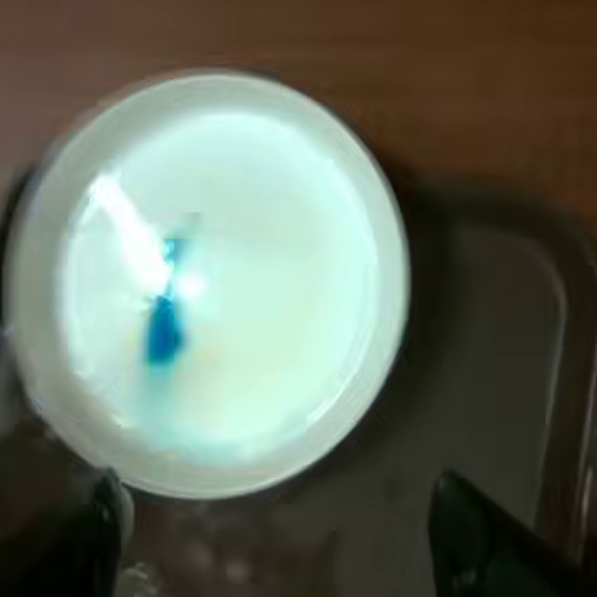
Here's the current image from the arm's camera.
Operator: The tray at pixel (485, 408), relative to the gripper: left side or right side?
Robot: right
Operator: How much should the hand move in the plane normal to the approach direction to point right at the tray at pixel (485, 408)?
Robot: 3.6 inches right, then 2.8 inches down
